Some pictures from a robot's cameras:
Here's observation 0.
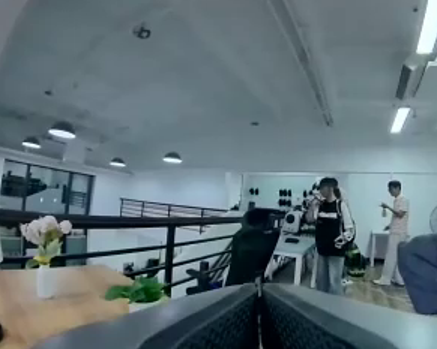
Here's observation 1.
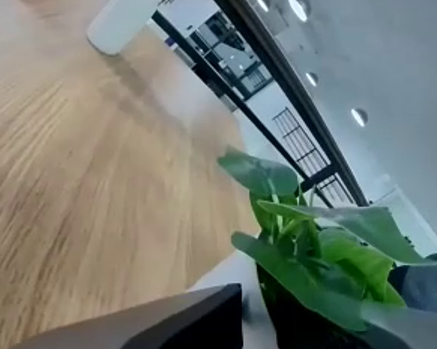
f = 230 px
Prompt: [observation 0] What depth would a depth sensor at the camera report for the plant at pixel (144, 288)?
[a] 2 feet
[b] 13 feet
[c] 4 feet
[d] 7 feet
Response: a

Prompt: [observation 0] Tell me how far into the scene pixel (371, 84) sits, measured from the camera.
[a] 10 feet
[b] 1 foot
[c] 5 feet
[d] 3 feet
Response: a

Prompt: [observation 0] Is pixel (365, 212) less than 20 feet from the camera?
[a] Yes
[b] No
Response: a

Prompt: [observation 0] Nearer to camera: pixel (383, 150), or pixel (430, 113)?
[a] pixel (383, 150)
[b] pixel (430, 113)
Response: b

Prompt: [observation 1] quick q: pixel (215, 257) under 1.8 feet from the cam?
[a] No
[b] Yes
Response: b

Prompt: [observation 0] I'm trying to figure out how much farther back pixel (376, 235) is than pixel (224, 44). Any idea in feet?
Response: 3 feet

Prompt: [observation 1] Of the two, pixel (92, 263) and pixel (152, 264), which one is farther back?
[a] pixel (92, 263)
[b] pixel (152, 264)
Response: b

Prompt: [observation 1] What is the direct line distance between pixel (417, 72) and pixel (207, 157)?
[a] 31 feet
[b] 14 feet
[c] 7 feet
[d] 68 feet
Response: b

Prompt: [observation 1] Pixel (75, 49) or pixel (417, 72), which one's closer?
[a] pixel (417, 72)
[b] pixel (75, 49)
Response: b

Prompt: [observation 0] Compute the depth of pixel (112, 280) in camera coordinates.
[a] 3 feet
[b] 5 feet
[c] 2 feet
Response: a

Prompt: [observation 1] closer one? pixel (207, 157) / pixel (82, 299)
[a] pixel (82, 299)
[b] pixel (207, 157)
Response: a

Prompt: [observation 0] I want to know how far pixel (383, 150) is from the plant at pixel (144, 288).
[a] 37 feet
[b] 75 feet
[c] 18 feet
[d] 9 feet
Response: c

